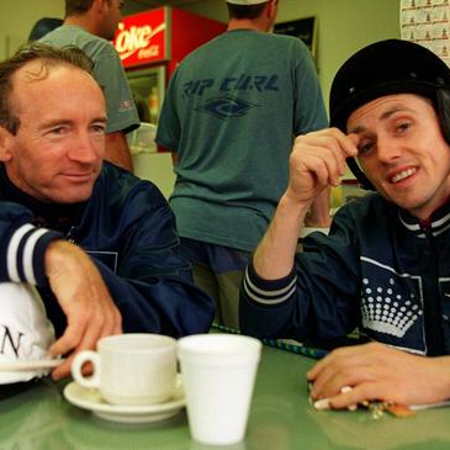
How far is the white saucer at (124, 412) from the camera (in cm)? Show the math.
Edges: (67, 401), (184, 394)
Actual size ≈ 12.9 cm
Size in pixels = √((184 − 67)² + (401 − 394)²) = 117 px
Focal length ≈ 700 px
Distance from the camera = focal length × actual size ÷ size in pixels = 700 × 12.9 ÷ 117 = 77.2 cm
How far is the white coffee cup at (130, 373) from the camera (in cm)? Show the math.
Edges: (71, 369), (177, 369)
Actual size ≈ 11.6 cm
Size in pixels = 177 − 71 = 106 px
Distance from the camera = focal length × actual size ÷ size in pixels = 700 × 11.6 ÷ 106 = 76.6 cm
